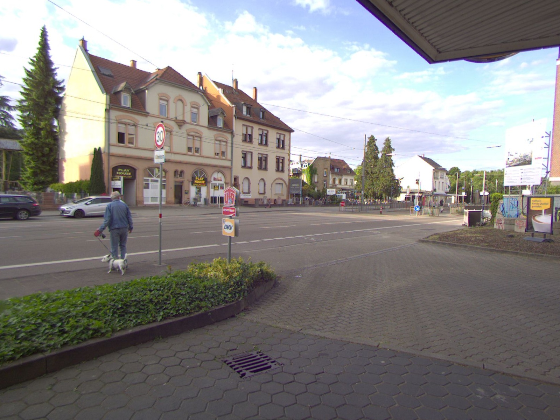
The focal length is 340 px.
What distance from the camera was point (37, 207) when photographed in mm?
21794

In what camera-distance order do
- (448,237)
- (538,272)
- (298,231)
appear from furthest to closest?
(298,231) > (448,237) > (538,272)

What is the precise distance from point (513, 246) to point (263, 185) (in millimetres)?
40701

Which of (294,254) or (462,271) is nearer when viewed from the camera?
(462,271)

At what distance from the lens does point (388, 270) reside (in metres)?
8.15

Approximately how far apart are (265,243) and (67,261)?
20.8 feet

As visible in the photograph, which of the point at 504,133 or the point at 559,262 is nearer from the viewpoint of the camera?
the point at 559,262

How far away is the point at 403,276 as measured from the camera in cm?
750

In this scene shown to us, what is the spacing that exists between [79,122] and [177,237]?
29.7 meters

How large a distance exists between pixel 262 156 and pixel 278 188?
563cm

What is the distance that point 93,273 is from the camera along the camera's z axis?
7166 mm

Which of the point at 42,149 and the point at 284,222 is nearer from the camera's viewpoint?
the point at 284,222

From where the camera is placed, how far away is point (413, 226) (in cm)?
2089

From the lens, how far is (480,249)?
1087 centimetres

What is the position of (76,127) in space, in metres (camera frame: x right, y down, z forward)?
(-21.41, -8.36, 35.99)

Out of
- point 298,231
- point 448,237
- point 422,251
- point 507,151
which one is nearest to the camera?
point 422,251

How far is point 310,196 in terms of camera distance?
6157cm

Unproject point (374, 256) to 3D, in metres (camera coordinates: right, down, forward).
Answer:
(2.80, 1.30, 10.22)

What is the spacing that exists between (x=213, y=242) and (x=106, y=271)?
17.4 feet

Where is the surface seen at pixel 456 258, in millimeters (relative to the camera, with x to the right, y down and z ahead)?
(4894, 1287, 9597)

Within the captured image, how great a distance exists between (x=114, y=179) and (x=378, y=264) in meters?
29.3

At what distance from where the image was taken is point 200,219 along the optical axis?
21334 millimetres

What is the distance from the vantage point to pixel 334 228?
62.5ft
